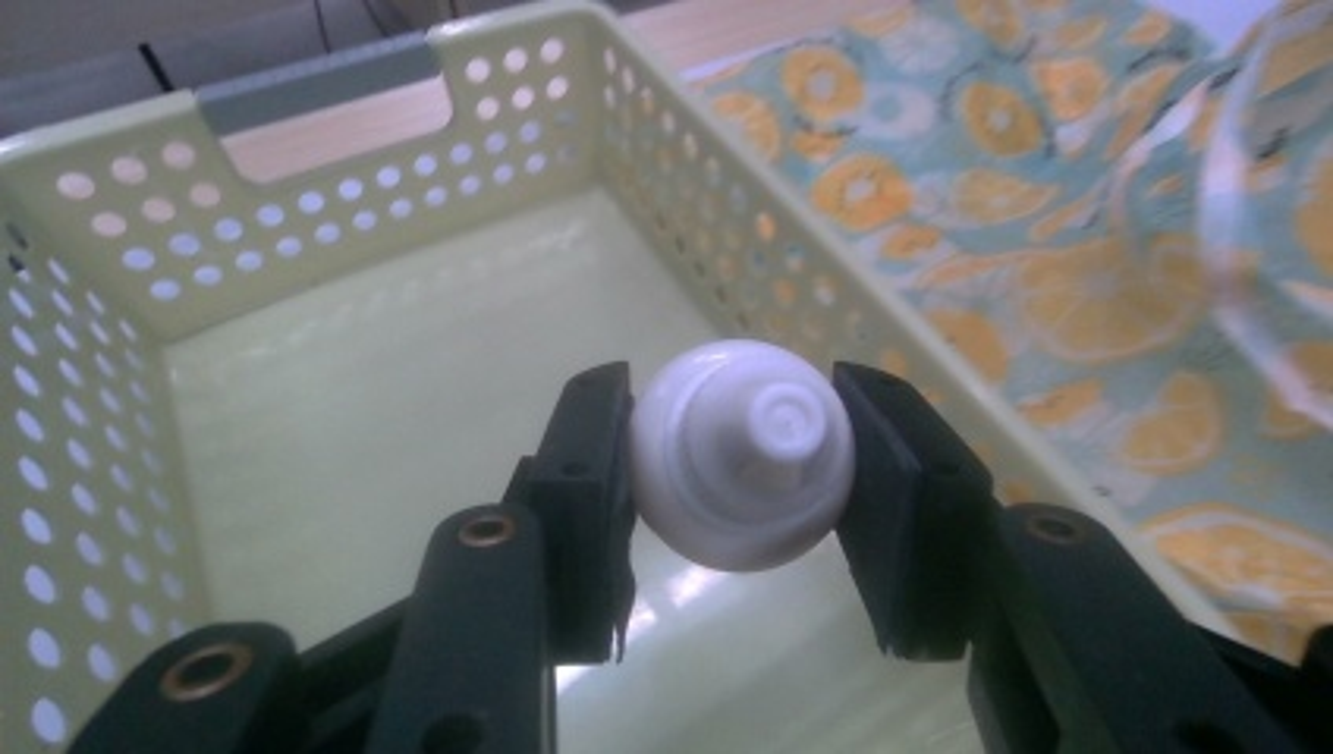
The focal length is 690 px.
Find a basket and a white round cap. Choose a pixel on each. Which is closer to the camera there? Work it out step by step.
Basket: at (331, 249), depth ≈ 27.6 cm
White round cap: at (743, 457), depth ≈ 8.2 cm
Compare the depths: 8.2 < 27.6
Closer: white round cap
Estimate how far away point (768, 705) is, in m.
0.202
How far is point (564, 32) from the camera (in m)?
0.260
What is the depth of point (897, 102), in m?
0.344
